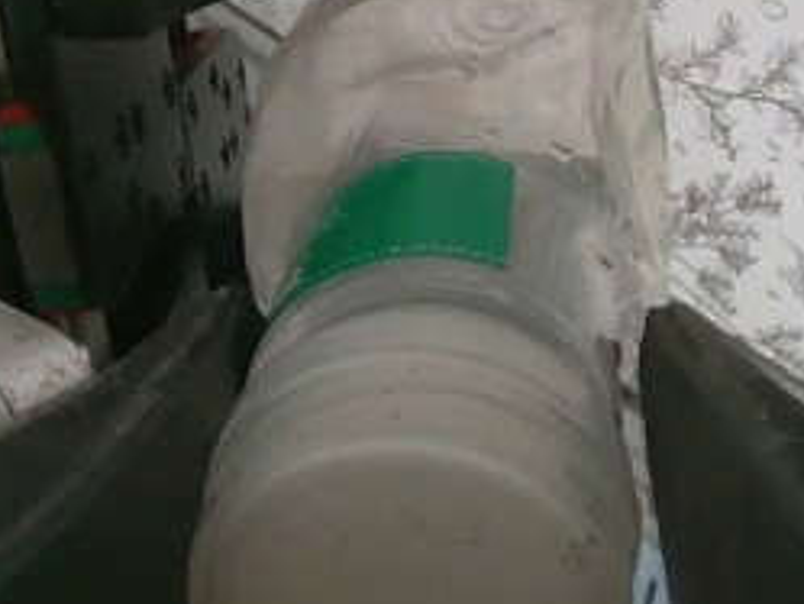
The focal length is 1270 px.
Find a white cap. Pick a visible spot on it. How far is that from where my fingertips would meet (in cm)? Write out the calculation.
Where the fingertips would meet: pixel (443, 320), depth ≈ 14.9 cm
White cap: pixel (421, 531), depth ≈ 10.3 cm
Ahead = object depth - fingertip depth = 10.3 - 14.9 = -4.6 cm
Right of the fingertips ≈ -0.1 cm
Down from the fingertips ≈ 1.1 cm
Total distance = √(ahead² + right² + down²) = √((-4.6)² + (-0.1)² + 1.1²) = 4.7 cm
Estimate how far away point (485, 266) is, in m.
0.131
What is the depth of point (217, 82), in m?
0.237
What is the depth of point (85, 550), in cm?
8.1
